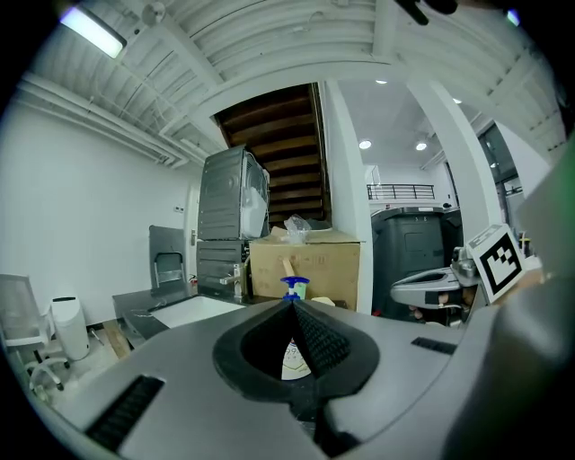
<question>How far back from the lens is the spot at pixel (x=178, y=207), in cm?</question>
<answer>about 210.6 centimeters</answer>
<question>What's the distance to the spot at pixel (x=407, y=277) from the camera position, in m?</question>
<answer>about 0.711 meters</answer>
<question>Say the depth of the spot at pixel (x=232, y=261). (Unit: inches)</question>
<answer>about 38.8 inches</answer>
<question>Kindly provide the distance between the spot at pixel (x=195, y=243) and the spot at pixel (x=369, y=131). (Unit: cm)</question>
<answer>about 510.5 centimeters</answer>
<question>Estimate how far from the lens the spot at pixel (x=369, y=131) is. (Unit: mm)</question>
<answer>about 2902 millimeters</answer>
